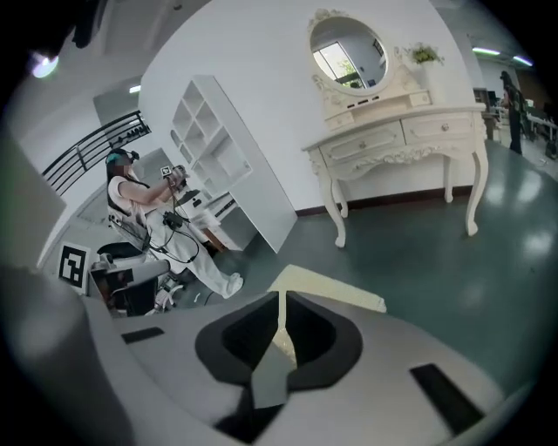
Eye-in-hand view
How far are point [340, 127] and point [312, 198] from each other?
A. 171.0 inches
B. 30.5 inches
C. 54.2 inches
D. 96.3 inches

B. 30.5 inches

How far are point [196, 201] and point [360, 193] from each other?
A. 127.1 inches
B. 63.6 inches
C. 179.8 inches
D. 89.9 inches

D. 89.9 inches

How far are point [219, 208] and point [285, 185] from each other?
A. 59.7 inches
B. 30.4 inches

B. 30.4 inches

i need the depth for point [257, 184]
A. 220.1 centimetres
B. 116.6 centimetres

B. 116.6 centimetres

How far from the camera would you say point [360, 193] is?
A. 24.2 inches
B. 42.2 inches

B. 42.2 inches

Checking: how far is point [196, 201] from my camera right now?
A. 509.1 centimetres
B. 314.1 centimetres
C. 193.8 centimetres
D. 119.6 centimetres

C. 193.8 centimetres

